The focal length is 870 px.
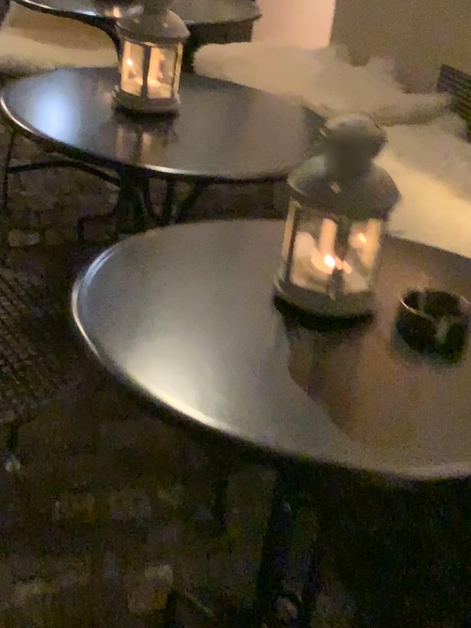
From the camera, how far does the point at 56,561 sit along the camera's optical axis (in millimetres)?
1580

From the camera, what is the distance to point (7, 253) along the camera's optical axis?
2514mm

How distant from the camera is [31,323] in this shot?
224cm

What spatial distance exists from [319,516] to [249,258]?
77 cm

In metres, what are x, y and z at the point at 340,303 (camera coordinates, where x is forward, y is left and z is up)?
(0.94, -0.11, 0.01)

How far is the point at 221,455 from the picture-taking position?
1847mm

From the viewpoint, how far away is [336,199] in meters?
0.89

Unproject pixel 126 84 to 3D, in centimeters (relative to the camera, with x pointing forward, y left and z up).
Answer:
(146, 18, 38)

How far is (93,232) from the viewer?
2.63 meters

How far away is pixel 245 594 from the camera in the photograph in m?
1.52

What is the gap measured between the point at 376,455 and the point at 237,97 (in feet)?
3.53

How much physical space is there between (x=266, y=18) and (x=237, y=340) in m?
2.87

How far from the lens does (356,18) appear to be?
2628 mm

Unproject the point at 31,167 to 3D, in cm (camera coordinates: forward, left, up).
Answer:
(298, 70, 50)

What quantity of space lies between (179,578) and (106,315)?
818mm

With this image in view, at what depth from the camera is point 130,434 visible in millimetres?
1930

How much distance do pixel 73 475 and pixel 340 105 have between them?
1.13 metres
